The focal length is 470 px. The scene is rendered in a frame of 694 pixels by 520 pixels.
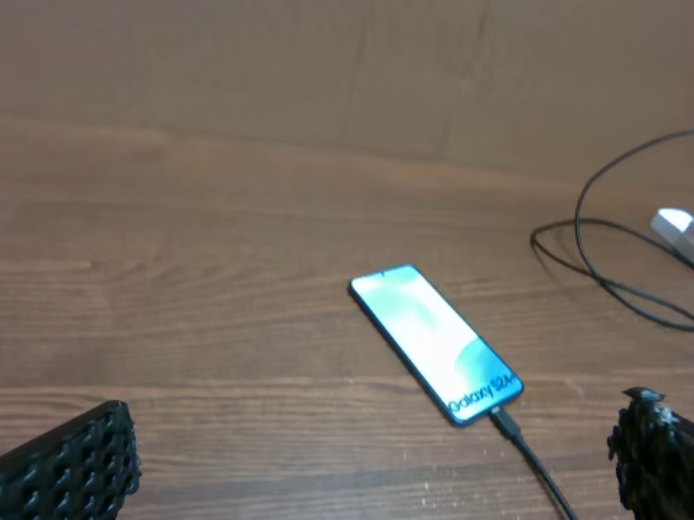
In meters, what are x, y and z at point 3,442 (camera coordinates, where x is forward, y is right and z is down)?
(0.270, -0.195, 0.104)

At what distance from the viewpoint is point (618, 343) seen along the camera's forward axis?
0.439 metres

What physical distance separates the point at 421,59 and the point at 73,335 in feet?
1.620

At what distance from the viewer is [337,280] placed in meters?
0.432

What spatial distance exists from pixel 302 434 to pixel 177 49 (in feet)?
1.487

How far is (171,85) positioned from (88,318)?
13.00 inches

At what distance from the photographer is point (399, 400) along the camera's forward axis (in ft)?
1.124

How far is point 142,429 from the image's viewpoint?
290 mm

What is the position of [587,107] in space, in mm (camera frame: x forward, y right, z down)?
(675, 354, -224)

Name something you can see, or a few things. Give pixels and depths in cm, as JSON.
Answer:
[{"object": "phone", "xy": [437, 345], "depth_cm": 38.0}]

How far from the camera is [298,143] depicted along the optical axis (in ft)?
2.070

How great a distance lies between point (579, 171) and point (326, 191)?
44.9cm

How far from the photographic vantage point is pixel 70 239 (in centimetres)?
40.8

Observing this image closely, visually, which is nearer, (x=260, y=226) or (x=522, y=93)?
(x=260, y=226)

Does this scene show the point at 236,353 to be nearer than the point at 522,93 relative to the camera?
Yes

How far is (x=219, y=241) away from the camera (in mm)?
443

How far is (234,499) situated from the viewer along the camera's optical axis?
27.0cm

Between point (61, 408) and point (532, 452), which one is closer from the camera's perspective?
point (61, 408)
